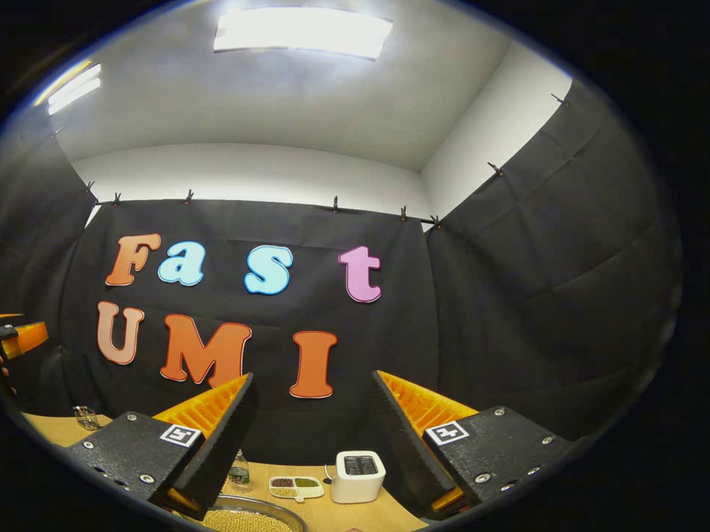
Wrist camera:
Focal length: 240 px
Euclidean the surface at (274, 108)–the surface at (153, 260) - 219.4 centimeters
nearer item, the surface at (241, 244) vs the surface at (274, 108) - the surface at (241, 244)
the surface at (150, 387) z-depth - 53.4 centimeters
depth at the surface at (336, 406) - 73.5 centimeters
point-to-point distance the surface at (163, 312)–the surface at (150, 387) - 34.9 centimeters
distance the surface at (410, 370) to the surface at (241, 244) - 91.9 centimeters
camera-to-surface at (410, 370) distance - 88.1 centimeters
